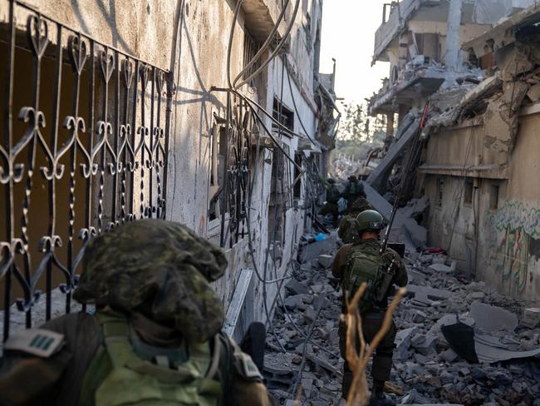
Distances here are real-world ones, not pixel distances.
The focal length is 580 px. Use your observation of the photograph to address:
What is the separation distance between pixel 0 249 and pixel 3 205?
1.62 metres

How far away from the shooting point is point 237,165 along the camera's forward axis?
5.41 metres

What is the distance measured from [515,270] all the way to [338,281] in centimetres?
519

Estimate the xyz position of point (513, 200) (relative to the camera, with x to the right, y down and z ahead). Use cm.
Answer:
(436, -4, 1039)

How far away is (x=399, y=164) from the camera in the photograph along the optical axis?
20562mm

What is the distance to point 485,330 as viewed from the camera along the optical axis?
8484 millimetres

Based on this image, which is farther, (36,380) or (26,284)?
(26,284)

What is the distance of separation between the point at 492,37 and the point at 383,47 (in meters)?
28.0

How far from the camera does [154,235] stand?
170cm

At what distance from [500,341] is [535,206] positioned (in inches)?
108

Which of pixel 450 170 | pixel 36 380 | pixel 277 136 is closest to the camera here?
pixel 36 380

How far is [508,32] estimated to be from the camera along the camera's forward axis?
9219 mm

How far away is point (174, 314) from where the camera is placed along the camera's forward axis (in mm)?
1626

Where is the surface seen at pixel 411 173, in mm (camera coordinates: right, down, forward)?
(4513, -940, 18469)

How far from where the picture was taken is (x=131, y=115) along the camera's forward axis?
3.06 m

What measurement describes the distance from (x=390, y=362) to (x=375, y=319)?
0.45m

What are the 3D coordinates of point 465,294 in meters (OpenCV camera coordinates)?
(3.62, 1.70, 10.71)

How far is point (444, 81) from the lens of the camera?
80.7 feet

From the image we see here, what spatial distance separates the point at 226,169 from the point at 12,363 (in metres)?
3.51

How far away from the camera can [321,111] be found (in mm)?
20141

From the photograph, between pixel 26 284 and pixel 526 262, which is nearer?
pixel 26 284

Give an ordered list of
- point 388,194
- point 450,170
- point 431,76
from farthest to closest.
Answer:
point 431,76 → point 388,194 → point 450,170
